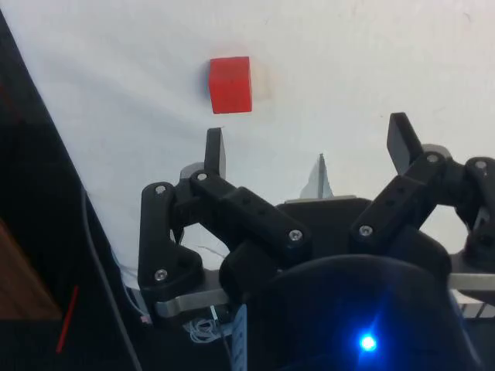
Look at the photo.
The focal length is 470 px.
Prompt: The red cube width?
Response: 0.049 meters

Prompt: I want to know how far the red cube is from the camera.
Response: 0.555 meters

